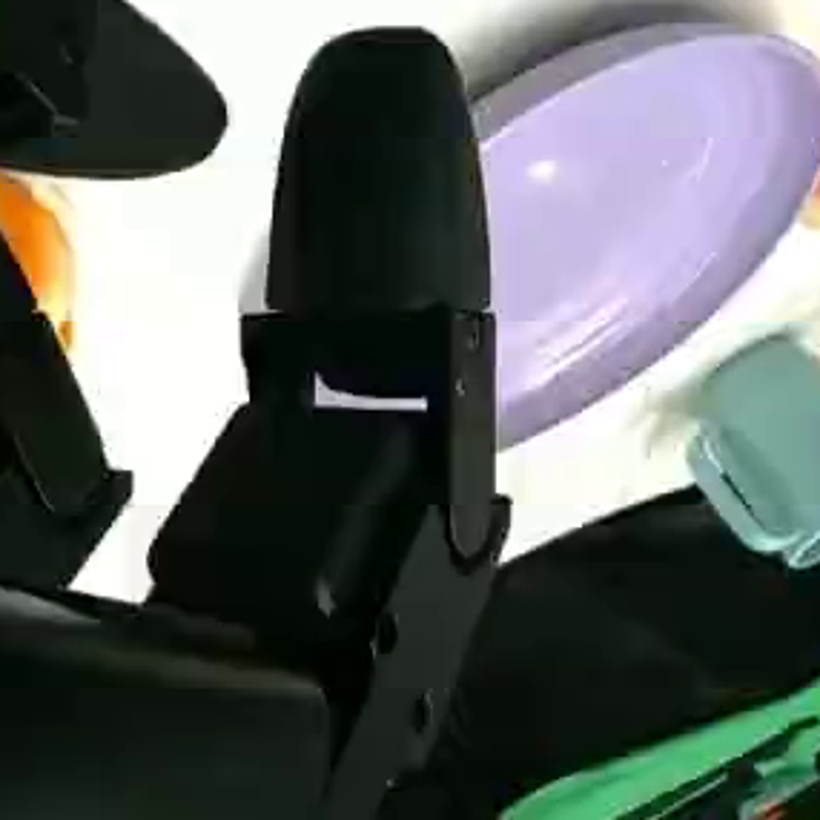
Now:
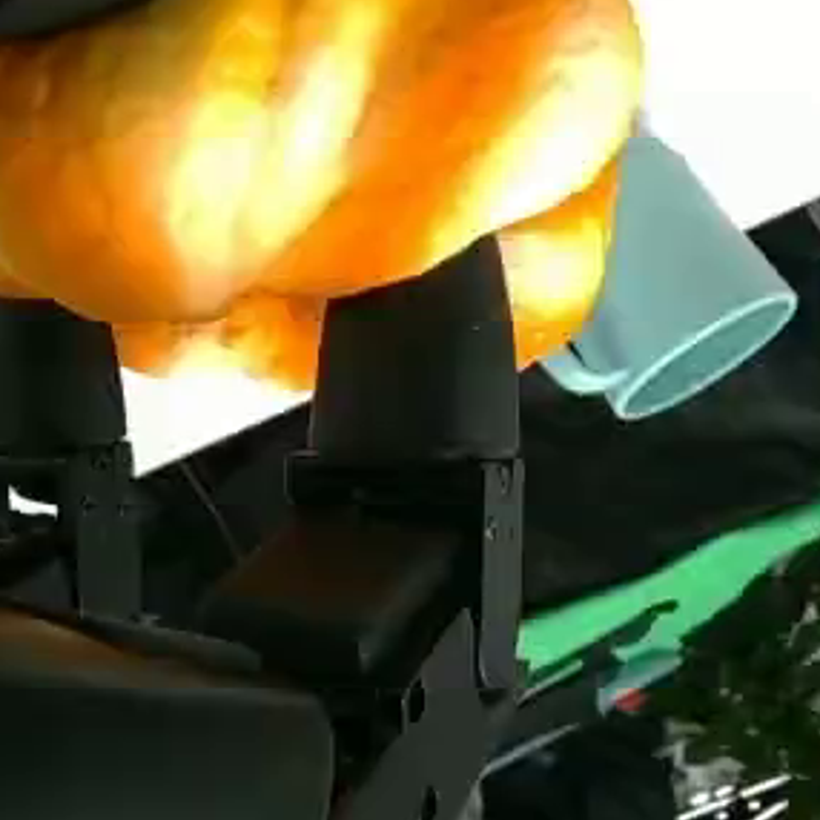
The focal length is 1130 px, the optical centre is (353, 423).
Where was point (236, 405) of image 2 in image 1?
hidden
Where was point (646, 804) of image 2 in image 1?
out of view
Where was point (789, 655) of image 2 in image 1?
out of view
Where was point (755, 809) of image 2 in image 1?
out of view
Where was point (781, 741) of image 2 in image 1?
out of view
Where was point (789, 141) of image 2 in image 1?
out of view
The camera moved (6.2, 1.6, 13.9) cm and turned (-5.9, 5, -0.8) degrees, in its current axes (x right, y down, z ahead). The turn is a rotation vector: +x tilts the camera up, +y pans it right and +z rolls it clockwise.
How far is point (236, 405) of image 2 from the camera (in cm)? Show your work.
Same point in image 1: hidden, so can't triangulate
Estimated depth ≈ 48.3 cm
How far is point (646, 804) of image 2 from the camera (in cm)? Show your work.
Same point in image 1: out of view, so can't triangulate
Estimated depth ≈ 341.1 cm
